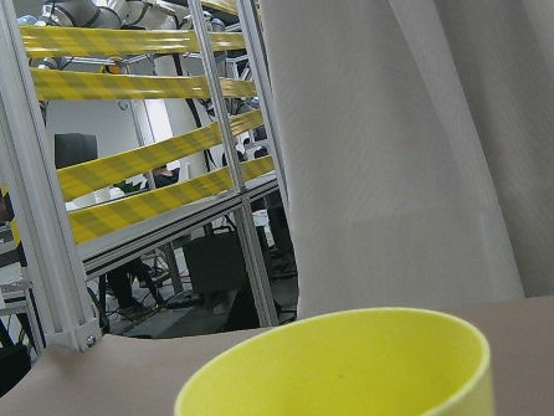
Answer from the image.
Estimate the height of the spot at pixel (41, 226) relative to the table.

124 millimeters.

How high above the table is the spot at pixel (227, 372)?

88 millimeters.

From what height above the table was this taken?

145 millimeters.

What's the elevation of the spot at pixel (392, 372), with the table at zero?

71 millimeters.

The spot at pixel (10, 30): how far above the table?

288 millimeters.

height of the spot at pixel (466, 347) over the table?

82 millimeters.

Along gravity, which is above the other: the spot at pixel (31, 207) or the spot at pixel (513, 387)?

The spot at pixel (31, 207).

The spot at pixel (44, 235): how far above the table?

116 millimeters.

